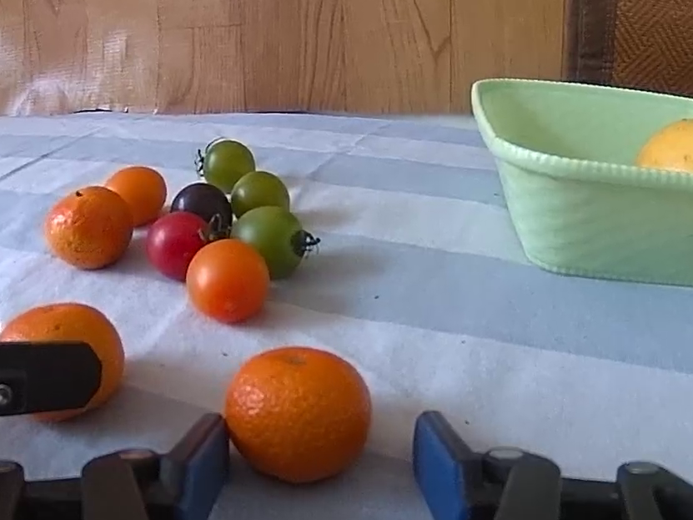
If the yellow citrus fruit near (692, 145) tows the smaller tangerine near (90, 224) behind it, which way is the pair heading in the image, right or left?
right
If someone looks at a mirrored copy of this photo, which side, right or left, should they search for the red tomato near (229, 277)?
right
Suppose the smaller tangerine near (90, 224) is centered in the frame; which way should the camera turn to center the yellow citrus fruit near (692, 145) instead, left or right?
right
